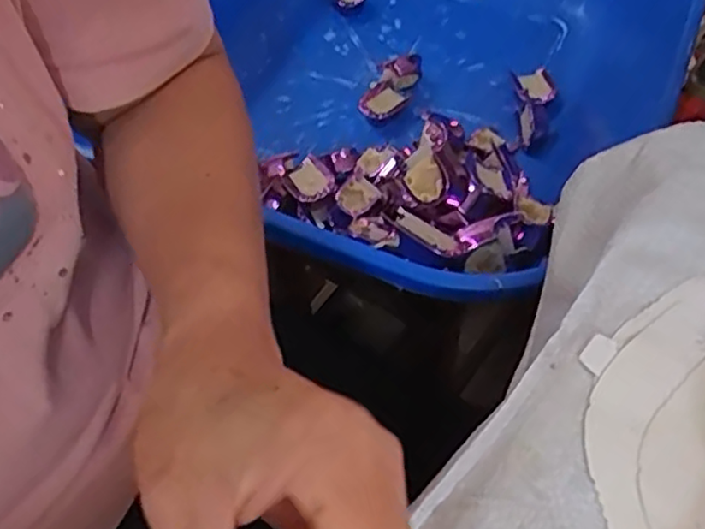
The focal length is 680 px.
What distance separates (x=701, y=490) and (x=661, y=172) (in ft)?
0.513

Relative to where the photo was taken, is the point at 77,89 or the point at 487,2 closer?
the point at 77,89

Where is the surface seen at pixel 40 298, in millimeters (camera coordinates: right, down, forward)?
(-122, 13, 263)

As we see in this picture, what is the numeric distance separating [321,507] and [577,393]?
0.482ft

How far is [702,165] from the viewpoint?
0.331 meters

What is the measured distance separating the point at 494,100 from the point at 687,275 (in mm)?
441

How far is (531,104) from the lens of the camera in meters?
0.659

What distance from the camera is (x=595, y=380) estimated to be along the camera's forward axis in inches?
10.75

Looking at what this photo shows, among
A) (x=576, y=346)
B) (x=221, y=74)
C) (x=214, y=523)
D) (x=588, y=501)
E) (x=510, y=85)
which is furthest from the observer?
(x=510, y=85)

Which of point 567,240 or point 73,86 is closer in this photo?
point 73,86

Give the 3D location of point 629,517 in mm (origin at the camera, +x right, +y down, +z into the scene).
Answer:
(99, 91, 243)

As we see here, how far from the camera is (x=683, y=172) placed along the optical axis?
328mm

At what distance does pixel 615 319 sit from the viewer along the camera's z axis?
0.286 meters

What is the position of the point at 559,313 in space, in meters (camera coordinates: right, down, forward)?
(0.104, 0.025, 0.337)

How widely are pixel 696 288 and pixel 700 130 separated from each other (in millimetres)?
97

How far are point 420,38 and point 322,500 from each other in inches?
26.75

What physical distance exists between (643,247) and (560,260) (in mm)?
50

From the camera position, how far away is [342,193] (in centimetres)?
57.0

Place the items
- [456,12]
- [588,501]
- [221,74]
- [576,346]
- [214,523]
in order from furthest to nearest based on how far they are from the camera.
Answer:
[456,12], [221,74], [576,346], [588,501], [214,523]

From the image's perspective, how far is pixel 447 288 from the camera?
1.321ft

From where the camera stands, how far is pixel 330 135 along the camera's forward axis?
0.710 m

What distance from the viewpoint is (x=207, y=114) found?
0.989ft

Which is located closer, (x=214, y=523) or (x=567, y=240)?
(x=214, y=523)
